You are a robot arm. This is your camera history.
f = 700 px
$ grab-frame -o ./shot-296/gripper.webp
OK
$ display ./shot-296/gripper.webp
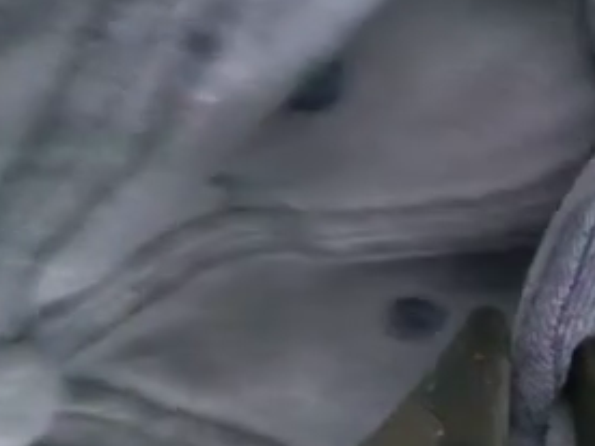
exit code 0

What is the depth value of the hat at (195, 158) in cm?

10

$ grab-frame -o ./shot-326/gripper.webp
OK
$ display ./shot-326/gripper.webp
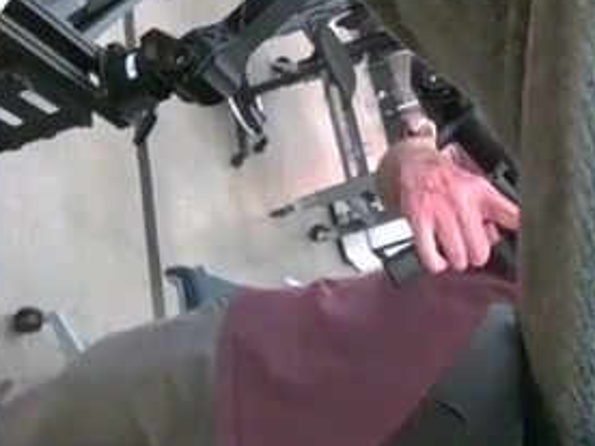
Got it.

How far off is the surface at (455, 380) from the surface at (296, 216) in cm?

383

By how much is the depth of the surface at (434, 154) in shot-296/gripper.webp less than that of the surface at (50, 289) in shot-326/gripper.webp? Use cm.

202

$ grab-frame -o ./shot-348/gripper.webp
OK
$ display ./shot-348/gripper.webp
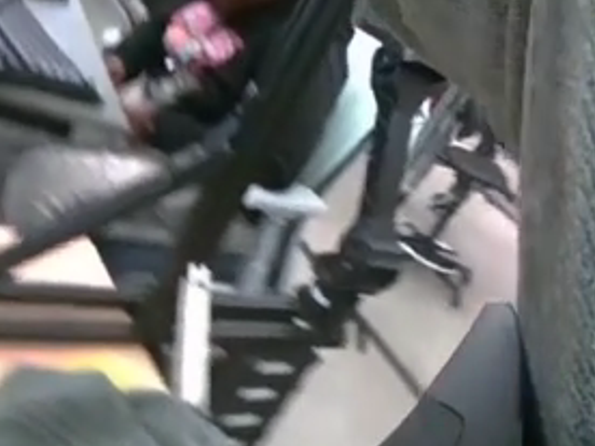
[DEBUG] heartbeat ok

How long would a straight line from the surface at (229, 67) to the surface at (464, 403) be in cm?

150

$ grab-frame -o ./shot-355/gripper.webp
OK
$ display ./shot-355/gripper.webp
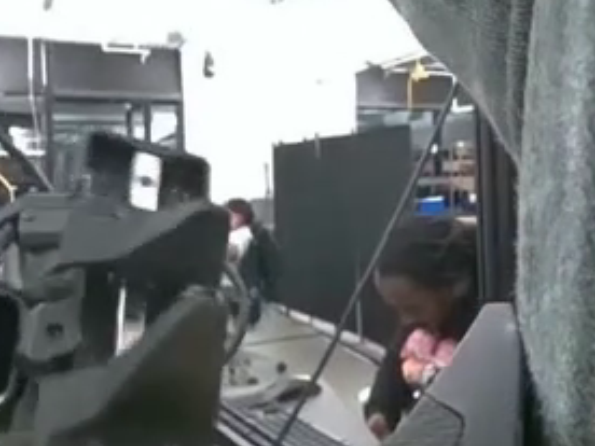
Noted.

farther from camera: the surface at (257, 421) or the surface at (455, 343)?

surface at (455, 343)

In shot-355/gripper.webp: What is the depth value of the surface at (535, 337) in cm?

8

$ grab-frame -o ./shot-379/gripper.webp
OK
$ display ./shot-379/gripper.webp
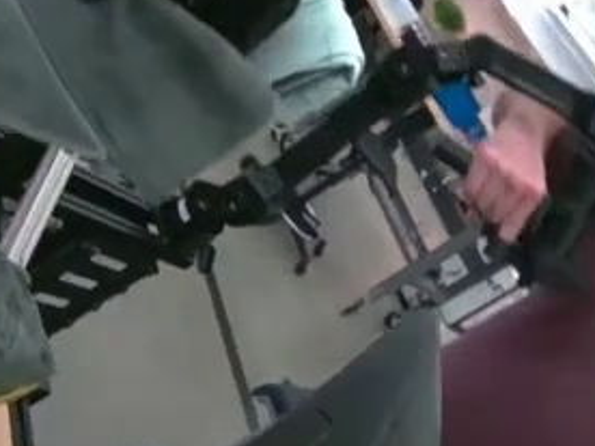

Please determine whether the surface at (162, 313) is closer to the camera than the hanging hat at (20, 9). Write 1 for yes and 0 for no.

0

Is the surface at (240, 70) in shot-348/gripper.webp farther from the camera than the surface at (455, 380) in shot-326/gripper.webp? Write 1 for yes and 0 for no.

1

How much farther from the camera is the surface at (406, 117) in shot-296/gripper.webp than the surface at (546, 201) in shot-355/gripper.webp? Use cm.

2

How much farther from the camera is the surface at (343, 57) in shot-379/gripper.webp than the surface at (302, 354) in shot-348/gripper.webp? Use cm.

81

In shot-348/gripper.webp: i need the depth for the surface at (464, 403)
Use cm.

7

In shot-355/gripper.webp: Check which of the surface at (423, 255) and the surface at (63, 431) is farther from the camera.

surface at (423, 255)

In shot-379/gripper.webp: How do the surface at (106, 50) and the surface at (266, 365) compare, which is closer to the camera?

surface at (106, 50)

